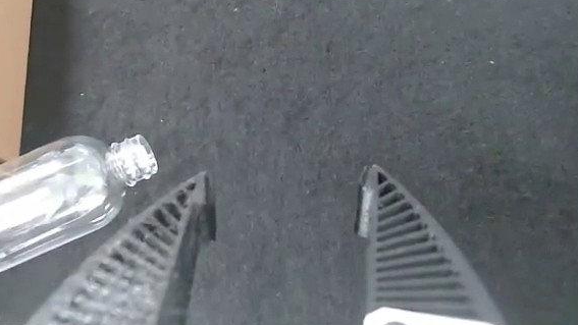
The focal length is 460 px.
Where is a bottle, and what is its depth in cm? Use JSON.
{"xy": [51, 196], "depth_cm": 18.9}
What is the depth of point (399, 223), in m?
0.113
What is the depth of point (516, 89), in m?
0.207
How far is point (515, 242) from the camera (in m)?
0.183
